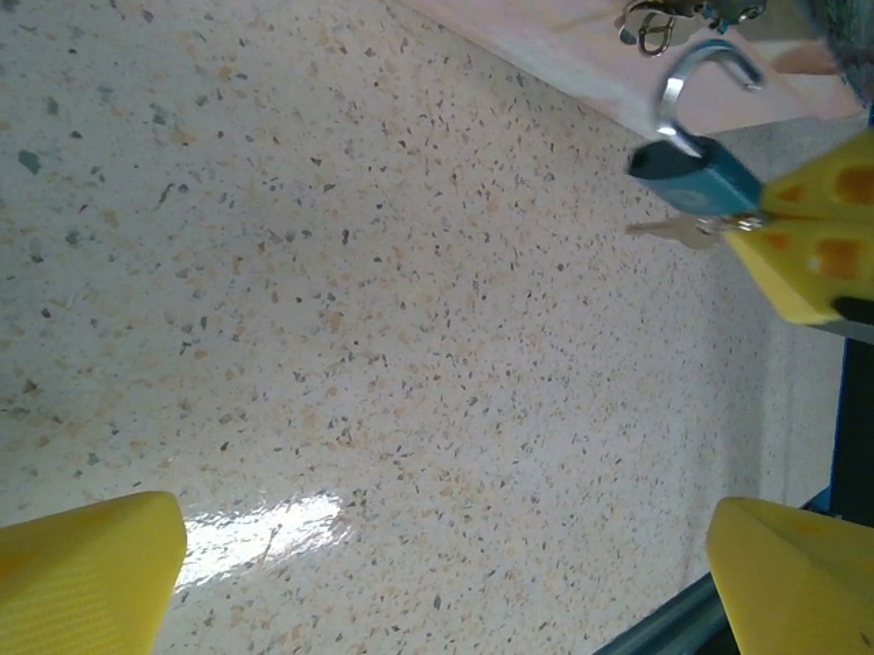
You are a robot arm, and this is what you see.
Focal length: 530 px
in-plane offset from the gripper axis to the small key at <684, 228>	Right: 2.8 inches, up: 1.1 inches.
